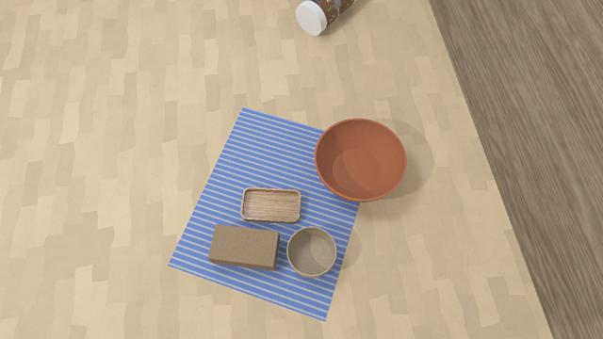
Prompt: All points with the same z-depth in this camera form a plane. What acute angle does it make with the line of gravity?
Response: about 65 degrees

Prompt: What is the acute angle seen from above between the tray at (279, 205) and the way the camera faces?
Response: about 86 degrees

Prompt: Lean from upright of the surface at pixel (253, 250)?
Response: about 90 degrees

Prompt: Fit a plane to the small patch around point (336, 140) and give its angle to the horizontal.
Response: about 53 degrees

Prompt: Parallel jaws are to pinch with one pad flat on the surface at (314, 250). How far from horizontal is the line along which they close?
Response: about 90 degrees

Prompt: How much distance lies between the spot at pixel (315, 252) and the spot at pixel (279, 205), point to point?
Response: about 3 inches

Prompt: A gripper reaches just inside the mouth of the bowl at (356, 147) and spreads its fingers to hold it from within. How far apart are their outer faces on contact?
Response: about 5 inches

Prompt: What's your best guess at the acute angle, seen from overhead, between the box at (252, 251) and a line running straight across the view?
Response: about 7 degrees

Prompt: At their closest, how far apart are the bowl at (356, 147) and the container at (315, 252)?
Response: about 2 inches

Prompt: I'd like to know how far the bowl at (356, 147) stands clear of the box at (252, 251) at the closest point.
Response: about 3 inches

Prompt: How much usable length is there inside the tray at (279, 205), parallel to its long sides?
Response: about 3 inches

